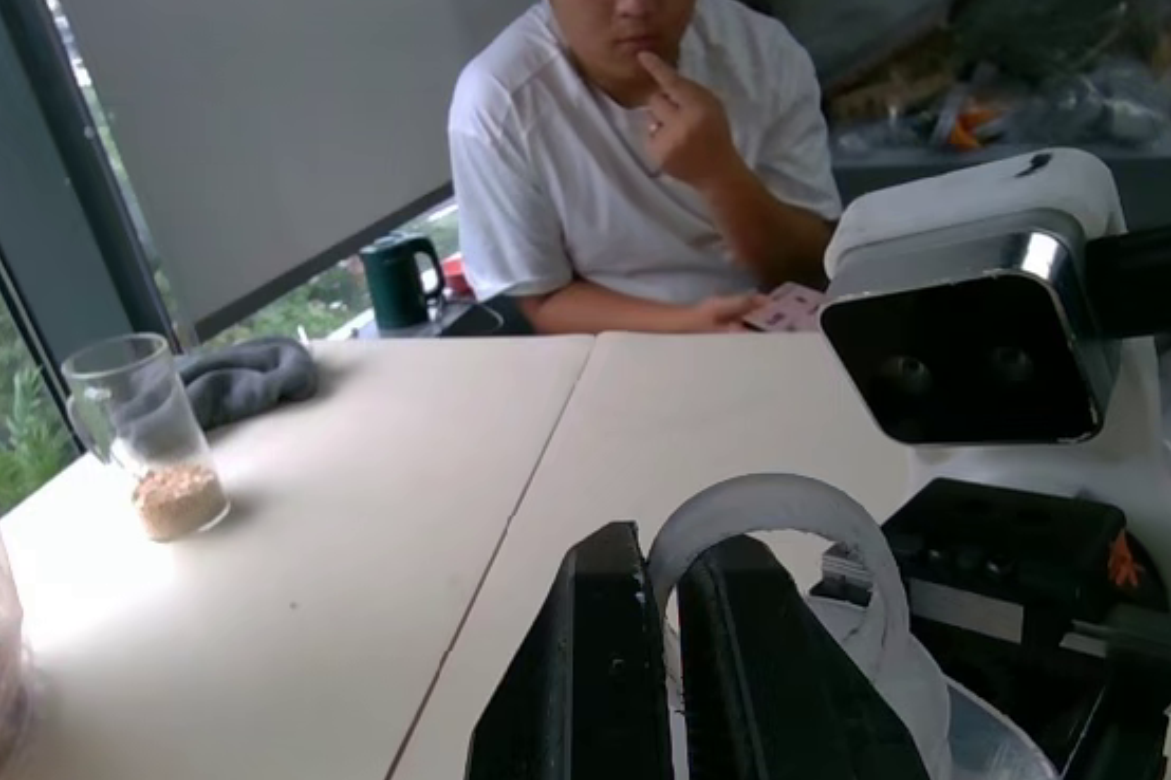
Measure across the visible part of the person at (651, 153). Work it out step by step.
Physical span ~ 46.3 cm
Opposite edges: (451, 155), (829, 152)
Span in the image = sqrt((829 - 451)**2 + (155 - 152)**2) = 378 px
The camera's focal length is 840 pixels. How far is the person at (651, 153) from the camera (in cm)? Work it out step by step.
Depth = focal length * physical span / span in the image = 840 * 46.3 / 378 = 102.9 cm
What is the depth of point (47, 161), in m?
0.937
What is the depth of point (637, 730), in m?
0.065
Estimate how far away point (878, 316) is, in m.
0.145
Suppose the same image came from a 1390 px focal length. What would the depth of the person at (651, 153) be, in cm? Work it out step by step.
Depth = focal length * physical span / span in the image = 1390 * 46.3 / 378 = 170.3 cm
